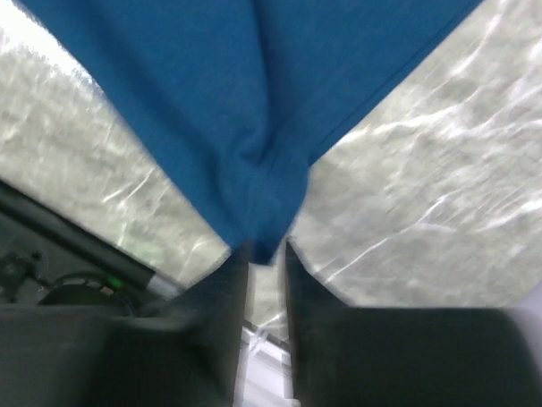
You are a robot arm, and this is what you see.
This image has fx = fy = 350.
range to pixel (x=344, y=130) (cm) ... 21.5
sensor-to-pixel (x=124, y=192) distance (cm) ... 22.8
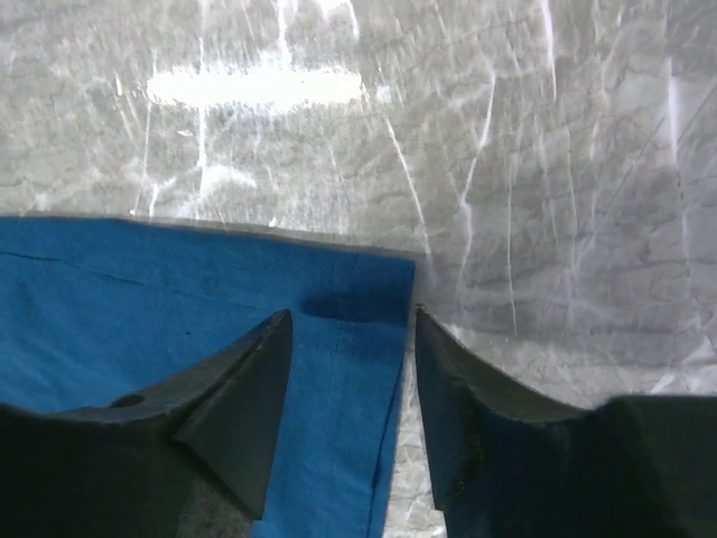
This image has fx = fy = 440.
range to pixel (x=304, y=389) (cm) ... 18.5
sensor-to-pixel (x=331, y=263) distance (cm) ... 15.8
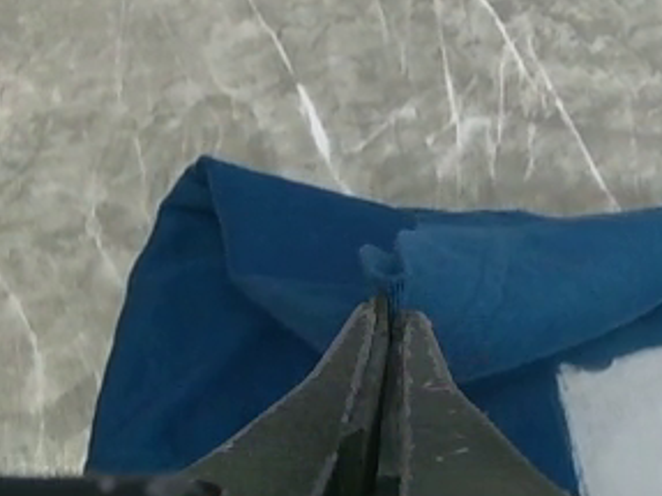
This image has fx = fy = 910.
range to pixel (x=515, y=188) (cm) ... 36.7
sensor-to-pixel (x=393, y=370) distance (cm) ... 11.7
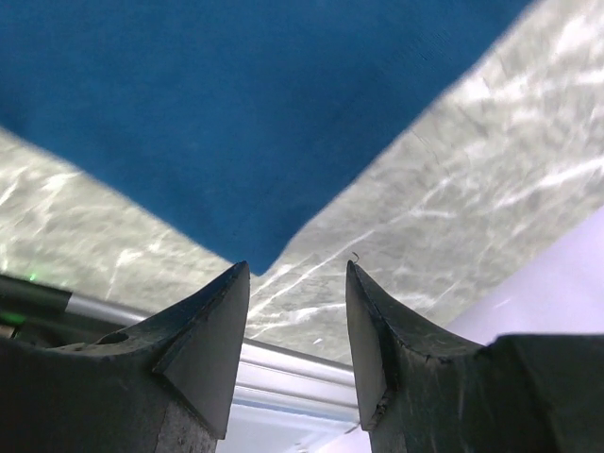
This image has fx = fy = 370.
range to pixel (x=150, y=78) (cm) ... 12.9
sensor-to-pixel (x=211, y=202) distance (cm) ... 16.7
